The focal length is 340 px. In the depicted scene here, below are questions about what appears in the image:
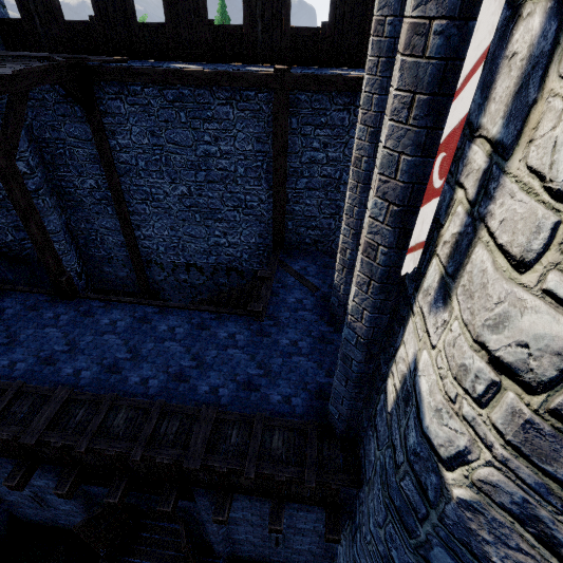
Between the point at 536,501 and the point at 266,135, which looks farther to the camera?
the point at 266,135

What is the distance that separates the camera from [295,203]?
10.2 meters

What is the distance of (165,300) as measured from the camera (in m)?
13.4

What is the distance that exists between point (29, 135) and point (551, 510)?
12932 millimetres

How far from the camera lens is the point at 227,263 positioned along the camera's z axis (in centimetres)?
1193

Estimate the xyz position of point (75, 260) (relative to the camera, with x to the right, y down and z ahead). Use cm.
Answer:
(-702, -73, 1147)

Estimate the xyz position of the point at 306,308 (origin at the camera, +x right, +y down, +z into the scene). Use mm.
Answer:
(662, 718, 8904)

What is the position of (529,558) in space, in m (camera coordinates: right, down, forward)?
(1.76, 1.96, 2.41)

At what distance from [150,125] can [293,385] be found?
7857 mm

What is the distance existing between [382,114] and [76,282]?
35.1 feet

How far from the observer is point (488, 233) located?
7.47 ft

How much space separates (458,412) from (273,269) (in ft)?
25.6

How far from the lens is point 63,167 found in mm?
10418

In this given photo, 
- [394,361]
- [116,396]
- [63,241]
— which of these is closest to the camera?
[394,361]

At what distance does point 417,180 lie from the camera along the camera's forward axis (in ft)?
10.4

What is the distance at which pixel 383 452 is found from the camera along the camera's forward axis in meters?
4.40

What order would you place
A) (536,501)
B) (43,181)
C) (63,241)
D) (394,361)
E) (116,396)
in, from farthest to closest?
(63,241), (43,181), (116,396), (394,361), (536,501)

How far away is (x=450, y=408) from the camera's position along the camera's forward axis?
2.69 metres

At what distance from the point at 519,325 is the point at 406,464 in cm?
224

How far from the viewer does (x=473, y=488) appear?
2.59 m

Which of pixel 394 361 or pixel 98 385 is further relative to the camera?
pixel 98 385

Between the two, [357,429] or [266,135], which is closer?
[357,429]

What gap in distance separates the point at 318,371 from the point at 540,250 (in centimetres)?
599
